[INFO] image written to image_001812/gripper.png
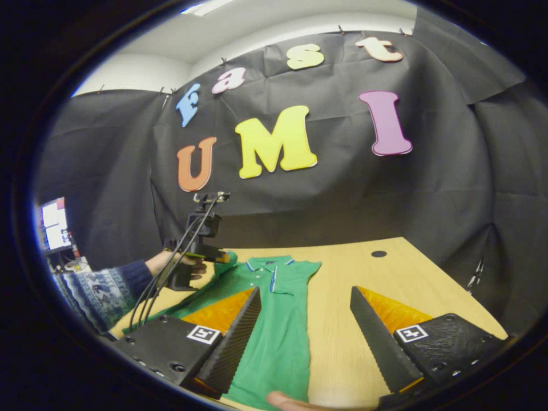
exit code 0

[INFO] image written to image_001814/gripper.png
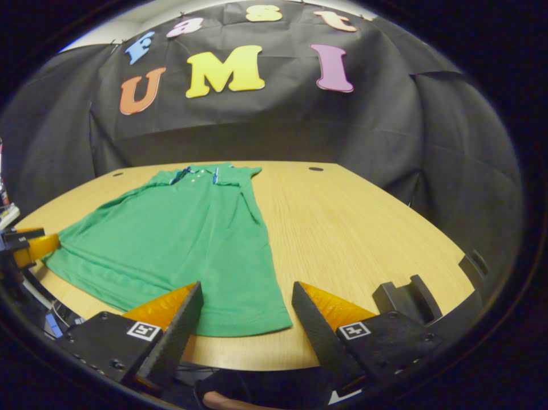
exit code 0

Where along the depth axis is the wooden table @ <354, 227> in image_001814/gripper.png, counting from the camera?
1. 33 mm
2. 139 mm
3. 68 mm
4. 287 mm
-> 4. 287 mm
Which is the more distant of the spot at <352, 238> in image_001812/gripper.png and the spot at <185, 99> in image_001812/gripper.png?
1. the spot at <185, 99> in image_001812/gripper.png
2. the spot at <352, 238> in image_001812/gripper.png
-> 1. the spot at <185, 99> in image_001812/gripper.png
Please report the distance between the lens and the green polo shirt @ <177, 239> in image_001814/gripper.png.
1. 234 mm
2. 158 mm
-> 1. 234 mm
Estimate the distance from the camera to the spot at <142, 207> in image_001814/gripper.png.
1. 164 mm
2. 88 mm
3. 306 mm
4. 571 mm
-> 3. 306 mm
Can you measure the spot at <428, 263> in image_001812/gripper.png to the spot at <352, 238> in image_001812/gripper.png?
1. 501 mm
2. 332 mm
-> 2. 332 mm
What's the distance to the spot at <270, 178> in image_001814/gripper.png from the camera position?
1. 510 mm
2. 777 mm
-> 1. 510 mm
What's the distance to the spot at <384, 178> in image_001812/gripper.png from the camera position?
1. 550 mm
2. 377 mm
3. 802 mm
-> 1. 550 mm
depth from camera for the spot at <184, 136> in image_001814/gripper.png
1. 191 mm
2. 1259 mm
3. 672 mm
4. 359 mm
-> 3. 672 mm
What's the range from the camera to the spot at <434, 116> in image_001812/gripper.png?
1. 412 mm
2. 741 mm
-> 1. 412 mm
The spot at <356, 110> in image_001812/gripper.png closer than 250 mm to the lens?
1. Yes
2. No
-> 2. No
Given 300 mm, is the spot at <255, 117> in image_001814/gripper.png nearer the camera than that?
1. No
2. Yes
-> 1. No
